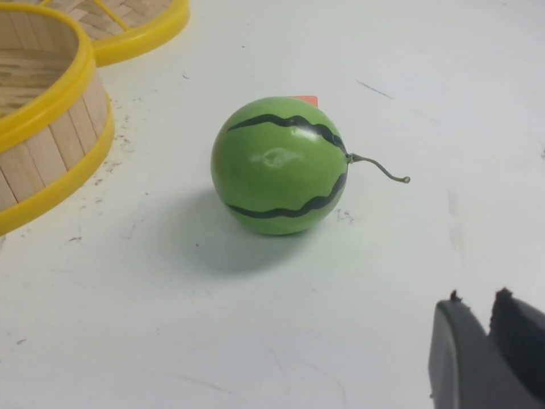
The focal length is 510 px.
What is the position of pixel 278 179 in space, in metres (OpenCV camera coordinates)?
(0.003, -0.012, 0.255)

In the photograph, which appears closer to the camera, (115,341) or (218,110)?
(115,341)

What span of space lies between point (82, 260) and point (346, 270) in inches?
5.93

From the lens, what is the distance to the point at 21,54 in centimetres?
43.2

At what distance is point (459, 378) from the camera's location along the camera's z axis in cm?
8.4

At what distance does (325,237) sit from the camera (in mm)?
299

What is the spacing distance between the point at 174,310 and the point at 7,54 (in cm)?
29.8

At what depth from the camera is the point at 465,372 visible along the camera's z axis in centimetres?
8.5

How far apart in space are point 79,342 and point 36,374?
0.075ft

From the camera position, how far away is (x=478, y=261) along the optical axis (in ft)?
0.912

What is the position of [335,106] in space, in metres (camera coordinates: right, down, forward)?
(0.049, -0.077, 0.403)

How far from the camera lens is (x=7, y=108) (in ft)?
1.231

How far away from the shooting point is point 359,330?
25.0 cm

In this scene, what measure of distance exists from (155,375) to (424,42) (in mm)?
379

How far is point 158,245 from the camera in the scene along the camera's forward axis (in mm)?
302

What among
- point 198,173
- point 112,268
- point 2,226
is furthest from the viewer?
point 198,173

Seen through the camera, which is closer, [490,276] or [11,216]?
[490,276]

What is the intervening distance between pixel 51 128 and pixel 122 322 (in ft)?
0.424

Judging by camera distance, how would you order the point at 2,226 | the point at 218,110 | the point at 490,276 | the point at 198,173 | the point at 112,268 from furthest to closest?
the point at 218,110
the point at 198,173
the point at 2,226
the point at 112,268
the point at 490,276

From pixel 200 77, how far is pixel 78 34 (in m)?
0.112

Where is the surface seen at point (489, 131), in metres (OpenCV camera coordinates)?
(0.154, -0.052, 0.367)

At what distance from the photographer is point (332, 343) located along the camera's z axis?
0.245m
